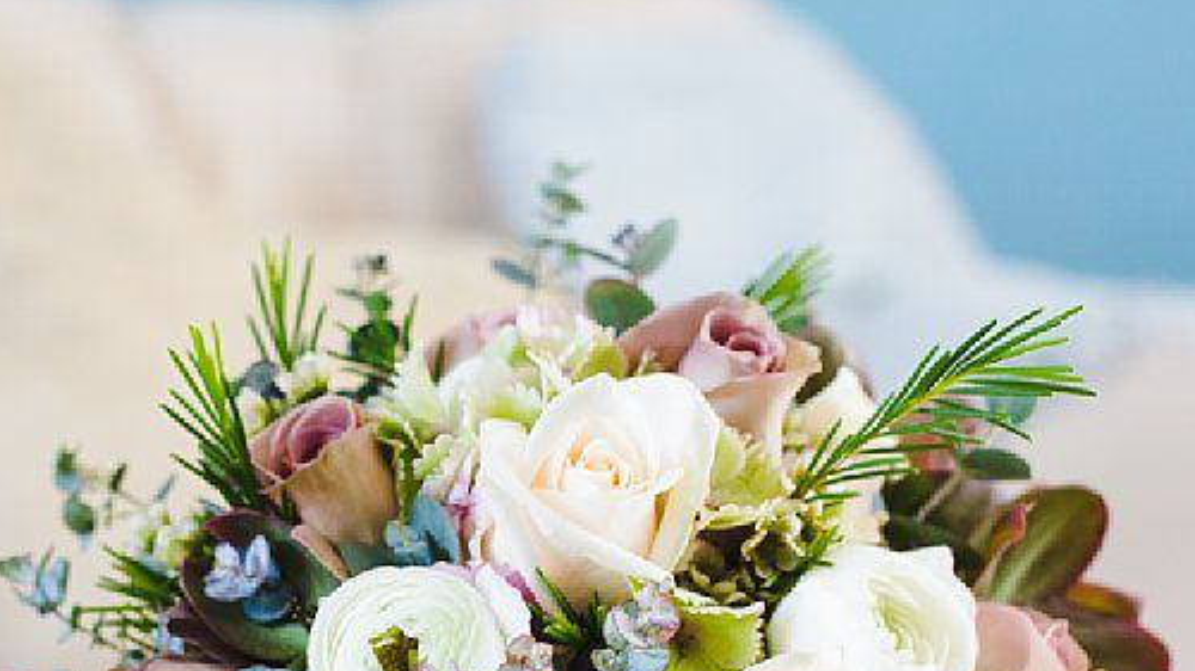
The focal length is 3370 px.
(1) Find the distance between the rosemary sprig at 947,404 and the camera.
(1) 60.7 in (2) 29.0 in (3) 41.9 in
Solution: (2)
